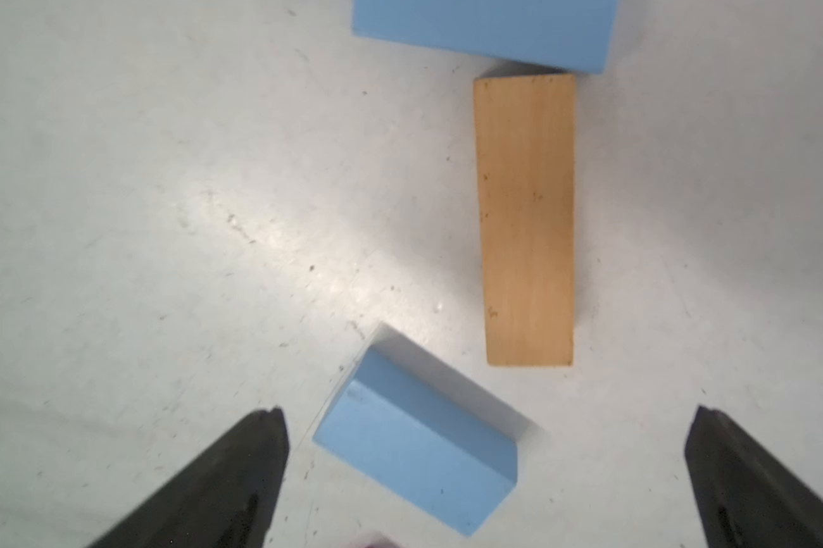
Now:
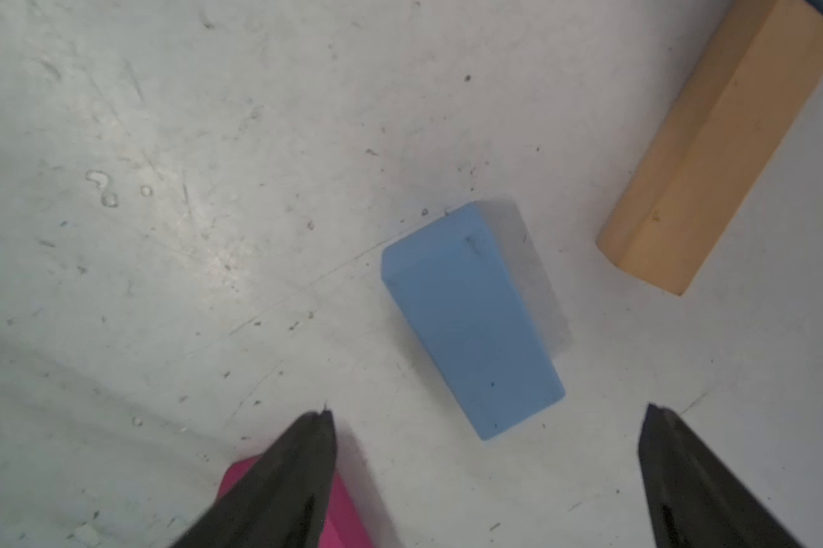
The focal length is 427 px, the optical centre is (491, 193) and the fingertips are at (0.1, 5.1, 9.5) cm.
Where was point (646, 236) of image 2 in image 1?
[495, 331]
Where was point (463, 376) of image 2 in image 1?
[416, 491]
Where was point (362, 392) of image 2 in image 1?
[378, 508]
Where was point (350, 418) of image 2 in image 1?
[382, 530]
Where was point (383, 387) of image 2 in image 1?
[392, 501]
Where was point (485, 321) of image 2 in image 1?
[405, 445]
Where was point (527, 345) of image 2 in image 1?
[452, 455]
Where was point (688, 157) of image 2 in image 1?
[489, 252]
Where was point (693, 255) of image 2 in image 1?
[557, 326]
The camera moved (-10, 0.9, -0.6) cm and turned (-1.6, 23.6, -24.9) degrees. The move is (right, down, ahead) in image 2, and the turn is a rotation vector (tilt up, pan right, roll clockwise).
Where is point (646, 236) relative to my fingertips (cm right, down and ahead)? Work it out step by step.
In image 1: (495, 331)
Lens distortion: small
With the camera's turn undone = (495, 331) rotated by (1.6, -23.6, 24.9) degrees = (250, 280)
Shift in x = 250 - 646 = -396 px
Pixels from centre = 250 - 491 = -241 px
Depth = (focal length * move right - pixels from centre * move ahead) / shift = (427 * (-10) - (-241) * (-0.6)) / (-396) = (-4270 - 144.6) / (-396) = -4414.6 / (-396) = 11.1 cm
Right of the camera = (x - centre x) * depth / focal length = (646 - 491) * 11.1 / 427 = 4.0 cm
Down from the camera = (y - centre y) * depth / focal length = (236 - 193) * 11.1 / 427 = 1.1 cm
From the fingertips = (right, down, depth) - fingertips = (4.0, 1.1, 11.1) - (0.1, 5.1, 9.5) = (3.9, -4.0, 1.6) cm
Would closing now pinch that exact spot? no
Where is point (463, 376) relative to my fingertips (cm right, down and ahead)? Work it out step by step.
In image 1: (416, 491)
Lens distortion: small
With the camera's turn undone = (416, 491) rotated by (1.6, -23.6, 24.9) degrees = (59, 431)
Shift in x = 59 - 463 = -404 px
Pixels from centre = 59 - 491 = -432 px
Depth = (focal length * move right - pixels from centre * move ahead) / shift = (427 * (-10) - (-432) * (-0.6)) / (-404) = (-4270 - 259.2) / (-404) = -4529.2 / (-404) = 11.2 cm
Right of the camera ~ -0.7 cm
Down from the camera ~ 4.5 cm
From the fingertips = (right, down, depth) - fingertips = (-0.7, 4.5, 11.2) - (0.1, 5.1, 9.5) = (-0.8, -0.6, 1.7) cm
Would closing now pinch that exact spot? no
